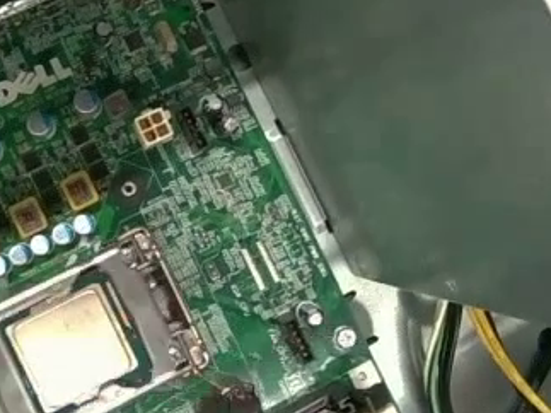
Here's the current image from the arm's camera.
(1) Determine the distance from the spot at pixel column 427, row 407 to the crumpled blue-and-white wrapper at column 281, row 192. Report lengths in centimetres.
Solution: Crumpled blue-and-white wrapper not found.
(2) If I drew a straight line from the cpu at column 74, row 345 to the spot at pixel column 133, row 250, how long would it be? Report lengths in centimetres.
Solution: 3.5
